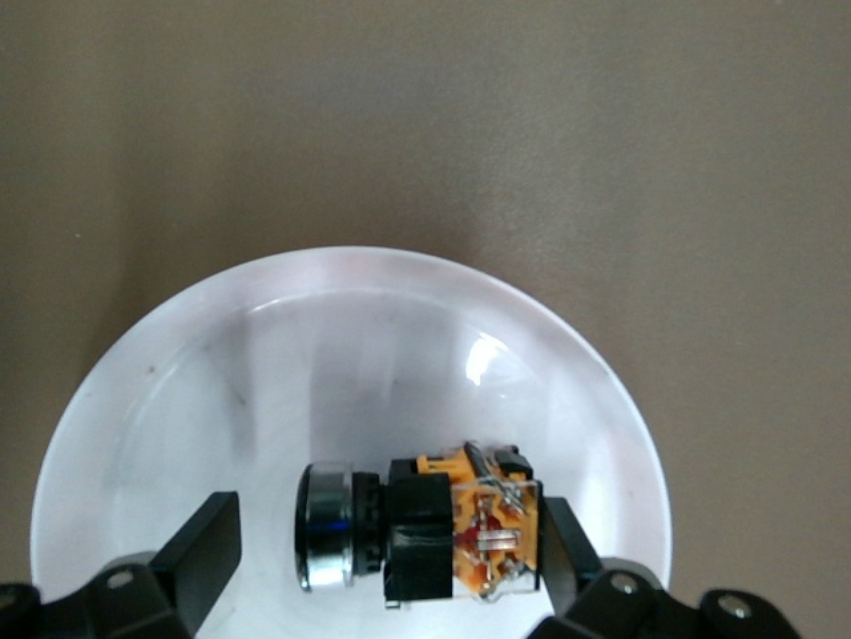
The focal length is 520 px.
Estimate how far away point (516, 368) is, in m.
0.16
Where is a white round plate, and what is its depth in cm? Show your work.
Location: (367, 358)
Opposite edges: (51, 443), (652, 443)
Size in pixels = 652 - 51 = 601 px
Actual size ≈ 17.0 cm
Distance = focal length · actual size / size in pixels = 520 · 17.0 / 601 = 14.7 cm
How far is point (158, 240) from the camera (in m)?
0.15
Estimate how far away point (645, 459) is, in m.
0.15
